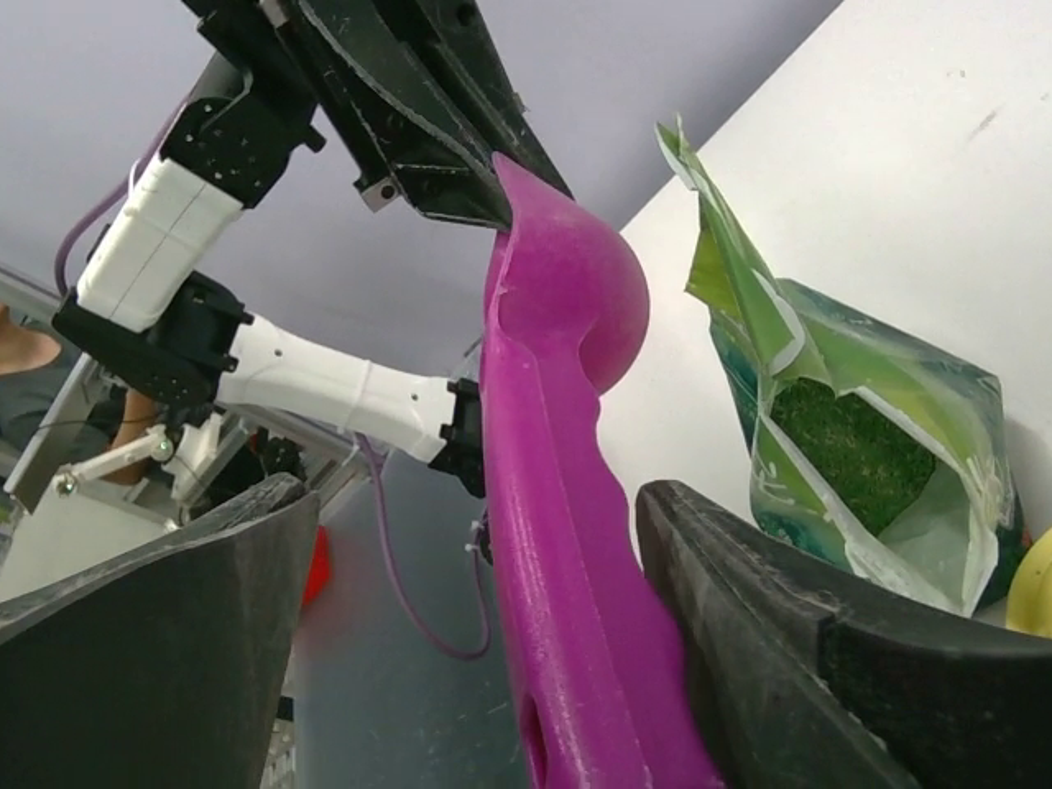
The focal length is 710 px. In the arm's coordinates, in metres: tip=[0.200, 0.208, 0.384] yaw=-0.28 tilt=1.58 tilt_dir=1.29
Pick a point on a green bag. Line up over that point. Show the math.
Green bag: at (883, 489)
Where the gripper would land: (1042, 774)
Error right in the picture: about -0.006 m
Error up in the picture: about 0.147 m
Picture right, in the arm's axes = (cos(yaw), sin(yaw)) = (cos(-0.28), sin(-0.28)) = (0.961, -0.276)
Picture up, in the arm's axes = (-sin(yaw), cos(yaw)) = (0.276, 0.961)
Move = error right * picture right + error up * picture up = -0.006 * (0.961, -0.276) + 0.147 * (0.276, 0.961) = (0.035, 0.143) m
New position = tip + move = (0.200, 0.208) + (0.035, 0.143) = (0.235, 0.351) m
Distance to move = sqrt(0.035^2 + 0.143^2) = 0.147 m
Lined up before moving (within 0.02 m)? 0.147 >= 0.02, so no
